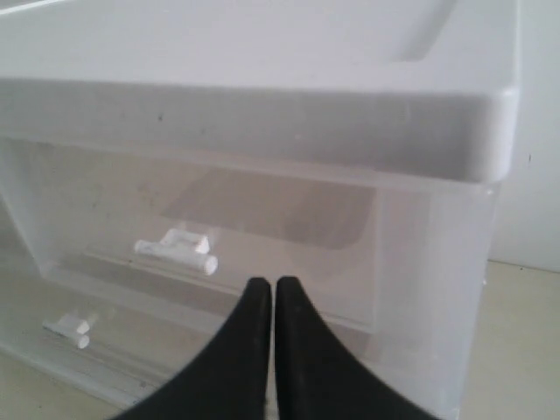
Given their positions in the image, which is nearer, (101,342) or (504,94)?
(504,94)

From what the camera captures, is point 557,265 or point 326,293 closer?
point 326,293

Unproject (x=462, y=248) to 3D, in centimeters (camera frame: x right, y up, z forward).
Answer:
(4.3, -1.3, 10.2)

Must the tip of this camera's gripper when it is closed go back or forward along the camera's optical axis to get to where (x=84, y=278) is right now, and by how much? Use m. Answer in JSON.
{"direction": "forward", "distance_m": 0.062}

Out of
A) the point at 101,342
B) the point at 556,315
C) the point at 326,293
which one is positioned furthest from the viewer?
the point at 556,315

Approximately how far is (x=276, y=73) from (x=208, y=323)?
0.347ft

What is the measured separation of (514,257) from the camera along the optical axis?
37.3cm

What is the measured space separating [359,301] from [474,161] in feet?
0.212

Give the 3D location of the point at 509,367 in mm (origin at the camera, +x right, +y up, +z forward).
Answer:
(156, -118, 293)

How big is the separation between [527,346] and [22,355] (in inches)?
14.40

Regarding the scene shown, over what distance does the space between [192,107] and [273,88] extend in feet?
0.073

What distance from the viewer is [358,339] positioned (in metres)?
0.143

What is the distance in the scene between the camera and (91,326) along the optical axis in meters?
0.212

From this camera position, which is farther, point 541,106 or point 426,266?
point 541,106

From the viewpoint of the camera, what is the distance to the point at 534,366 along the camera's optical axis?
0.293 metres

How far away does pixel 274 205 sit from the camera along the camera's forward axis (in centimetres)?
12.0

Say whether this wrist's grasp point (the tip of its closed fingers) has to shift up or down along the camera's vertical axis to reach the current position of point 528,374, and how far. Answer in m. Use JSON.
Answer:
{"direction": "down", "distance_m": 0.089}

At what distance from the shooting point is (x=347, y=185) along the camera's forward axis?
0.104 meters

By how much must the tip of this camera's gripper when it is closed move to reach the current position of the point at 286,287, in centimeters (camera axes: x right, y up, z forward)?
(0.3, 0.8, -1.2)

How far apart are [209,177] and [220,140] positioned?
0.020 m

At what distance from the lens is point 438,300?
11.6 cm

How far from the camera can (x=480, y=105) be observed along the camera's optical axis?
0.076 m

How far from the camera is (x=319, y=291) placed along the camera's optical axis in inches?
5.39

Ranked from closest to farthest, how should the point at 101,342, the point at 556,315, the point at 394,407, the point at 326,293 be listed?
the point at 394,407 → the point at 326,293 → the point at 101,342 → the point at 556,315

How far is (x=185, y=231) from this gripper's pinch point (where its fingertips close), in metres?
0.041

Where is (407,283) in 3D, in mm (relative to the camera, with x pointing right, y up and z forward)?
(35, -25, 118)

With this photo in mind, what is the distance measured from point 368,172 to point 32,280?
180mm
